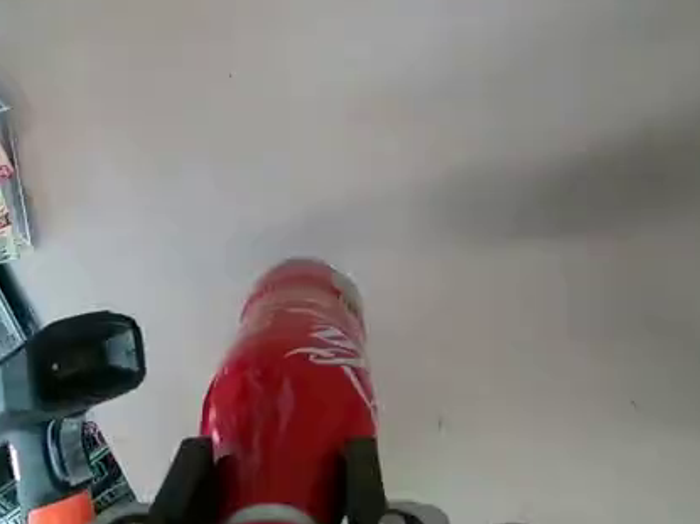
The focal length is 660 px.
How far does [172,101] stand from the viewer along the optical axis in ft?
2.301

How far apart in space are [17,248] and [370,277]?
899mm

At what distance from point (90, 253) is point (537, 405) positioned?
76.2 centimetres

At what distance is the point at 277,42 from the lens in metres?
0.559

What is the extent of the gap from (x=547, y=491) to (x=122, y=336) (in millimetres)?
405

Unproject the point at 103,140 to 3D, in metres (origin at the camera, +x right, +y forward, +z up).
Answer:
(-0.326, 0.842, 0.161)

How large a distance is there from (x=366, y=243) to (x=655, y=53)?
0.294 meters

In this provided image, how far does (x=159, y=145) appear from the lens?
75.8 centimetres

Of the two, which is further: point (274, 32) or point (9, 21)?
point (9, 21)

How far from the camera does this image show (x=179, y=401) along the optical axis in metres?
1.049

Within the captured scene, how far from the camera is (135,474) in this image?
1.382 meters

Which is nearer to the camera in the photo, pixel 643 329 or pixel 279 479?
pixel 279 479

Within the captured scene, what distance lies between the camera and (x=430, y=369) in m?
0.618

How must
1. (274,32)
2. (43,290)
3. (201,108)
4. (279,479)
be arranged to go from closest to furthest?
(279,479) → (274,32) → (201,108) → (43,290)

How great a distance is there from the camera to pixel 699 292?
0.420 m

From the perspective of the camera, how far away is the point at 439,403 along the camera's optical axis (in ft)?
2.070

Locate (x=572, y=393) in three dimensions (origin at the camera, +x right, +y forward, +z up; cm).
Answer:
(17.2, 52.0, -10.2)

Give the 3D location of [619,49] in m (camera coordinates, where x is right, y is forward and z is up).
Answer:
(0.157, 0.383, 0.125)

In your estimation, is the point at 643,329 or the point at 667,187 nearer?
the point at 667,187

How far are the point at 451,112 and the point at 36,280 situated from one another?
1073mm

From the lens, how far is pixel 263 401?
16.1 centimetres

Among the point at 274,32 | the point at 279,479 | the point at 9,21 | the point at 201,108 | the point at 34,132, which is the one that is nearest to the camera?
the point at 279,479

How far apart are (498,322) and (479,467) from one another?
0.174 metres
